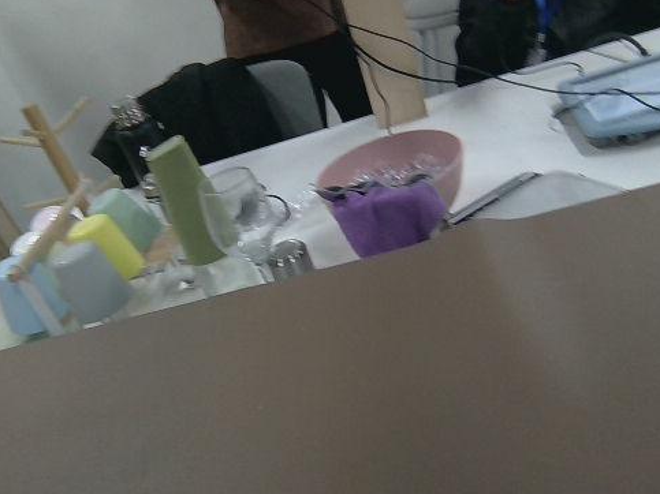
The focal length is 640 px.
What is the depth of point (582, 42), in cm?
126.9
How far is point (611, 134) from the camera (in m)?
0.852
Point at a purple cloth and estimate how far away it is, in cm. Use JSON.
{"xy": [381, 220], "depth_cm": 74.9}
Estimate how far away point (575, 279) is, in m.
0.518
